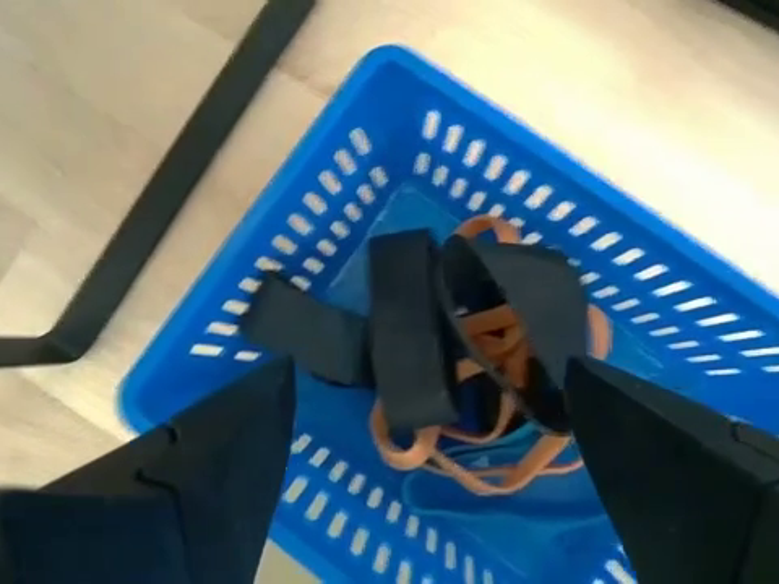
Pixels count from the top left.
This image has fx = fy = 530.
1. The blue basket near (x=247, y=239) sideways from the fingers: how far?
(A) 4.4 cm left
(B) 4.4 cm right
A
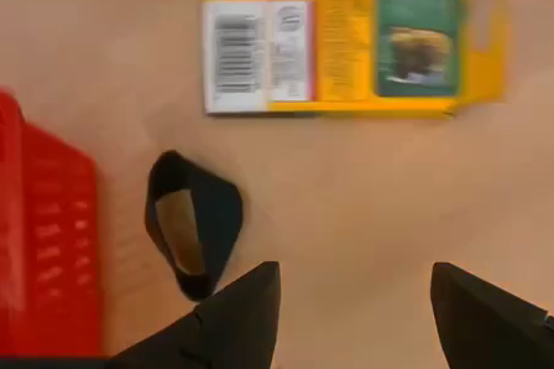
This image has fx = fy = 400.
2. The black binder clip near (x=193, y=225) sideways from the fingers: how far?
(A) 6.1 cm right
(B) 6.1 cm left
B
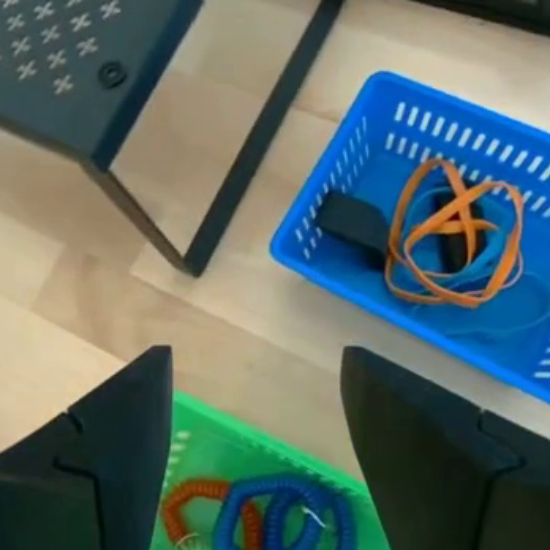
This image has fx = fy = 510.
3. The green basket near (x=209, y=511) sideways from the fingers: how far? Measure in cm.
1.4 cm left
